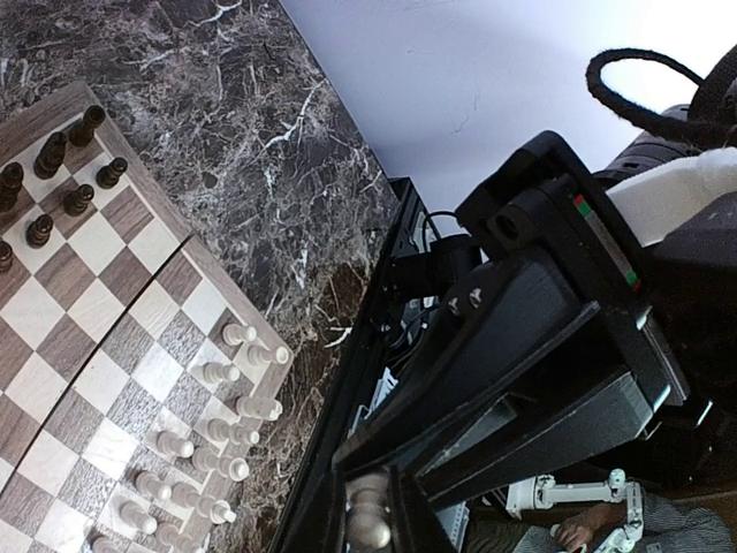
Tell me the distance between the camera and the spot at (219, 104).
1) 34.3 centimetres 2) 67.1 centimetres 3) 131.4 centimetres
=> 1
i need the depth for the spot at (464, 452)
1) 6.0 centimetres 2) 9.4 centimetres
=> 2
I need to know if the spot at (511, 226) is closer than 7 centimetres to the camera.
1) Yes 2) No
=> 2
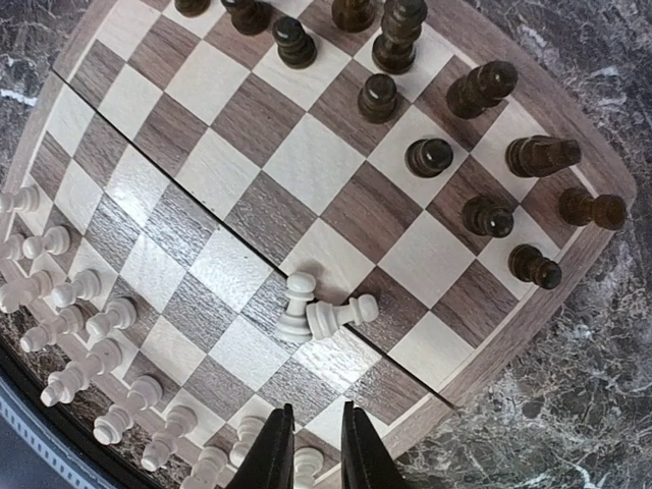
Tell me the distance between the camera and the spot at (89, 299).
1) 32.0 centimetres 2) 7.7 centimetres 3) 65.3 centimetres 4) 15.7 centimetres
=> 4
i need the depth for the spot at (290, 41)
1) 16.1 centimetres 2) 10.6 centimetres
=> 2
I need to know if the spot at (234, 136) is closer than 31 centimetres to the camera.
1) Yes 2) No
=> 1
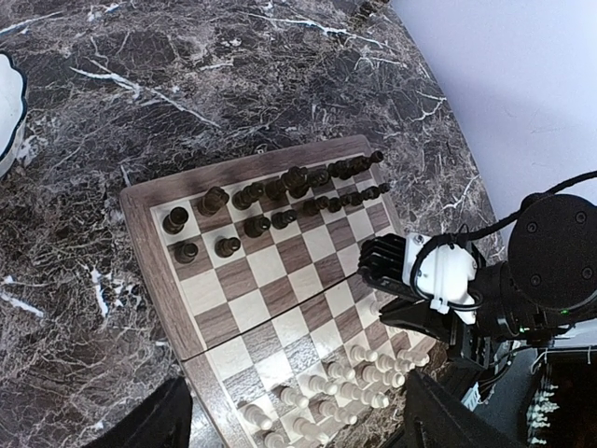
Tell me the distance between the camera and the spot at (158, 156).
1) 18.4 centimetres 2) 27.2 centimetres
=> 2
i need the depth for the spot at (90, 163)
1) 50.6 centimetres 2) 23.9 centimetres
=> 2
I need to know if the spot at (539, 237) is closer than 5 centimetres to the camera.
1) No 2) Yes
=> 1
